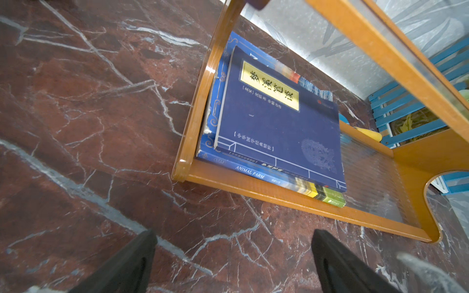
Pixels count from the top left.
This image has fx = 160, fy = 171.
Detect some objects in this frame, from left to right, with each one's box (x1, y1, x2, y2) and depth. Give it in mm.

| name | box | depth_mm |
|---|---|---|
| blue paperback book | [196, 134, 318, 198] | 153 |
| blue paperback book | [203, 32, 332, 139] | 158 |
| dark blue book | [214, 47, 346, 192] | 187 |
| yellow object | [354, 127, 383, 142] | 399 |

